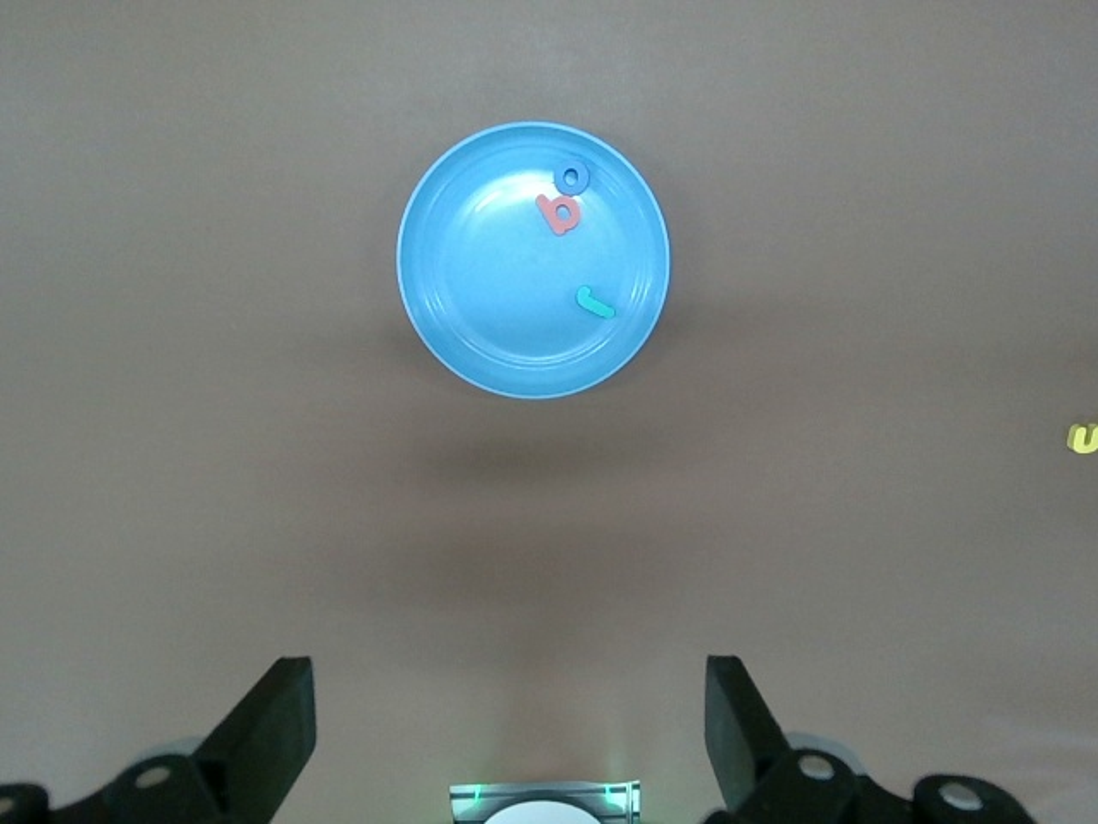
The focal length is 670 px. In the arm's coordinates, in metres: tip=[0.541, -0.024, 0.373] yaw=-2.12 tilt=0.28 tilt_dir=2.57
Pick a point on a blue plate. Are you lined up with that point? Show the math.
Blue plate: at (532, 284)
Where the gripper would land: (542, 327)
Error right in the picture: about -0.006 m
Error up in the picture: about 0.033 m
Picture right, in the arm's axes = (cos(yaw), sin(yaw)) = (cos(-2.12), sin(-2.12)) = (-0.522, -0.853)
Picture up, in the arm's axes = (-sin(yaw), cos(yaw)) = (0.853, -0.522)
Move = error right * picture right + error up * picture up = -0.006 * (-0.522, -0.853) + 0.033 * (0.853, -0.522) = (0.031, -0.012) m
New position = tip + move = (0.541, -0.024) + (0.031, -0.012) = (0.572, -0.036) m
Distance to move = sqrt(0.031^2 + (-0.012)^2) = 0.033 m
Lined up (within 0.02 m)? 0.033 >= 0.02, so no
